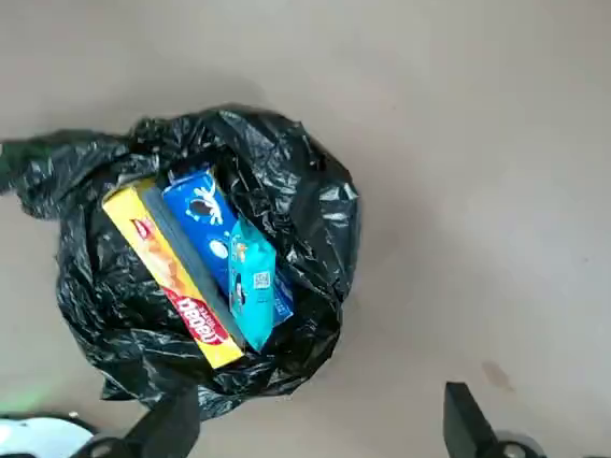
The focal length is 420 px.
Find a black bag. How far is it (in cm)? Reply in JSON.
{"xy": [287, 185], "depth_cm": 35.5}
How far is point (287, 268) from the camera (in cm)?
40.8
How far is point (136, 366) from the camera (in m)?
0.49
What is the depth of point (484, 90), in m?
0.43
